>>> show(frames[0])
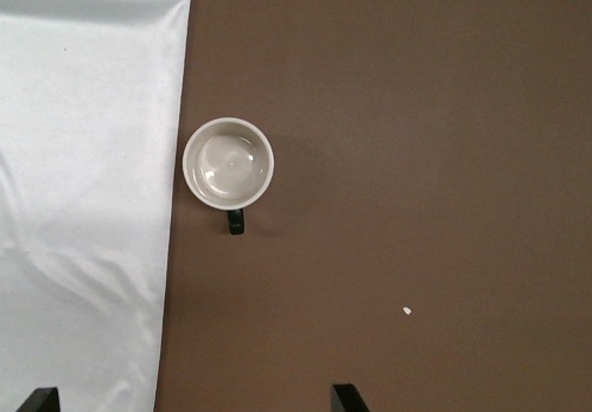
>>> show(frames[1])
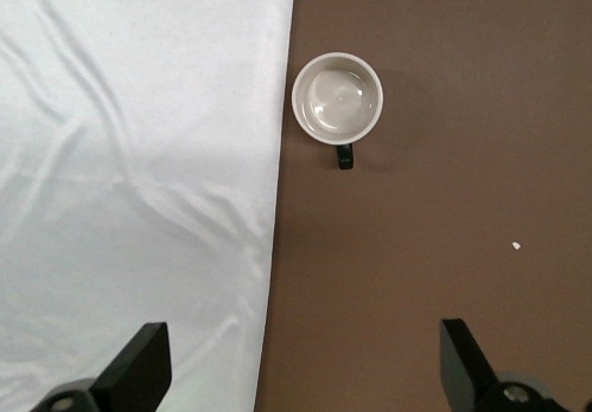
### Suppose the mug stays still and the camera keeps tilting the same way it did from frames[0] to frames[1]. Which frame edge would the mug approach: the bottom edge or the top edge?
the top edge

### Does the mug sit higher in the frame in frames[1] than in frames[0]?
yes

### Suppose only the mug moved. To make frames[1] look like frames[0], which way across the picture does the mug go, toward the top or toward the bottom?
toward the bottom

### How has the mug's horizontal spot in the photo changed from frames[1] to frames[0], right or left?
left

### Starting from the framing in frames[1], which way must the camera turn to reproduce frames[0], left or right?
right

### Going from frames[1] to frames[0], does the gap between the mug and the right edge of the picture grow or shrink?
grow

